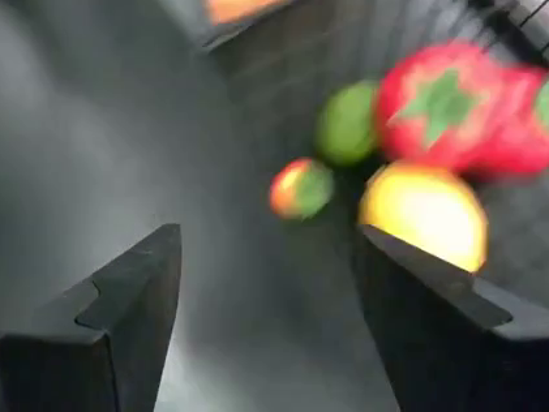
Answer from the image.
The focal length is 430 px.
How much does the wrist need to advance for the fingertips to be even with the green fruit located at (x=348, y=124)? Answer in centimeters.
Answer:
Approx. 16.5 cm.
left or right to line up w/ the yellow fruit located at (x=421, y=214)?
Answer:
Right.
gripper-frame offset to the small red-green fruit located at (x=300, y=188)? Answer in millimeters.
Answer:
Move the gripper 30 mm to the right, 49 mm down and 160 mm forward.
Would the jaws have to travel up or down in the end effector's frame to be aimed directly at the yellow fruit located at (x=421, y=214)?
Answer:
For pointing at the yellow fruit located at (x=421, y=214), the required vertical shift in the end effector's frame is down.
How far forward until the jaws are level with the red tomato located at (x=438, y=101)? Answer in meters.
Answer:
Close to 0.118 m.
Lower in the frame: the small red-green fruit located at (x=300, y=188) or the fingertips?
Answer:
In the frame, the fingertips appear lower than the small red-green fruit located at (x=300, y=188).
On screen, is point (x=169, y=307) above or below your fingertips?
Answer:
In the picture, point (x=169, y=307) is below the fingertips.
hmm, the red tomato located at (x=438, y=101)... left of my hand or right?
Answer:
That's right.
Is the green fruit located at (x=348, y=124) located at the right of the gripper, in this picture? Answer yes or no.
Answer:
yes
